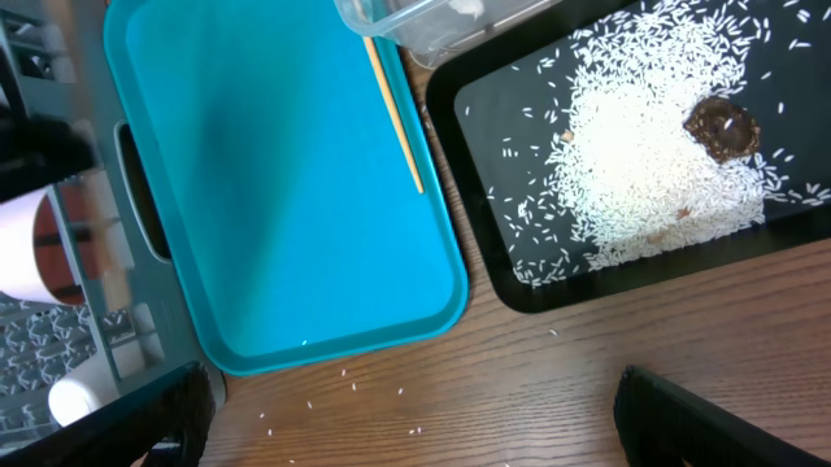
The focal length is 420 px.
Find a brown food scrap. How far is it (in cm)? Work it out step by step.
Pixel: (722, 127)
Endpoints: (698, 103), (749, 155)
Apparent span = sqrt((749 - 698)**2 + (155 - 103)**2) = 73 px
Physical span ~ 4.4 cm
Depth = focal length * physical span / apparent span = 420 * 4.4 / 73 = 25.3 cm
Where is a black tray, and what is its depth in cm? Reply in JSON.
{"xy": [797, 226], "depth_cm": 25.6}
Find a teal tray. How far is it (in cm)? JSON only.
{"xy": [318, 263], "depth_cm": 39.5}
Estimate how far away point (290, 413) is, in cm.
43.5
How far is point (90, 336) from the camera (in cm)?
50.1
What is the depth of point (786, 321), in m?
0.273
